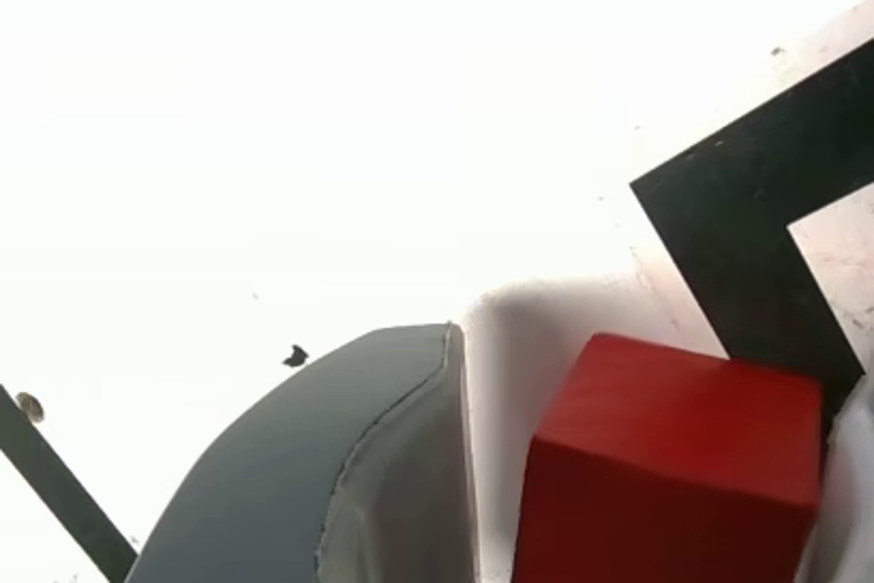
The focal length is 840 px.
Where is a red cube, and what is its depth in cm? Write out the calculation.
Pixel: (667, 502)
Endpoints: (524, 482), (807, 540)
Apparent size = √((807 - 524)² + (540 - 482)²) = 289 px
Actual size ≈ 3.9 cm
Depth = focal length · actual size / apparent size = 840 · 3.9 / 289 = 11.3 cm
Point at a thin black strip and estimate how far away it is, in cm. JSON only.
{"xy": [54, 476], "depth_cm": 23.3}
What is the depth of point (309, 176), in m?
0.160
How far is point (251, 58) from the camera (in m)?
0.153
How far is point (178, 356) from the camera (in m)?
0.194
